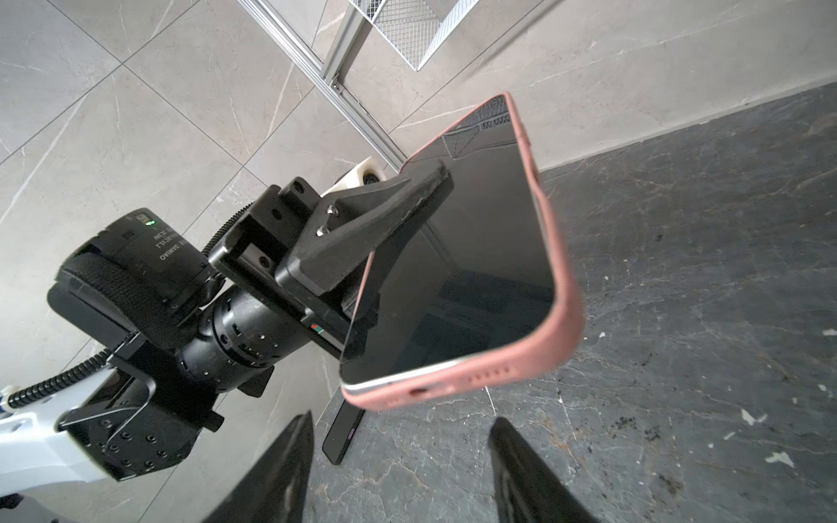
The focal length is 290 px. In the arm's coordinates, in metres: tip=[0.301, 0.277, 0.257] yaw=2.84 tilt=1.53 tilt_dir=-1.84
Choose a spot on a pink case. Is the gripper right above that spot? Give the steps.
Pink case: pixel (563, 317)
Going straight down, the gripper lands at: (397, 429)
Error right in the image ≈ 0.060 m
Error up in the image ≈ -0.014 m (as if seen from straight overhead; perspective puts the point's pixel above the landing spot)
Image right, in the arm's axes = (cos(yaw), sin(yaw)) = (cos(2.84), sin(2.84)) = (-0.955, 0.297)
Image up, in the arm's axes = (-sin(yaw), cos(yaw)) = (-0.297, -0.955)
Move = error right × image right + error up × image up = 0.060 × (-0.955, 0.297) + (-0.014) × (-0.297, -0.955) = (-0.053, 0.031) m
Target = tip + move = (0.301, 0.277) + (-0.053, 0.031) = (0.248, 0.308) m
Length of the move = √((-0.053)² + 0.031²) = 0.061 m
Lined up (within 0.02 m)? 0.061 ≥ 0.02, so no
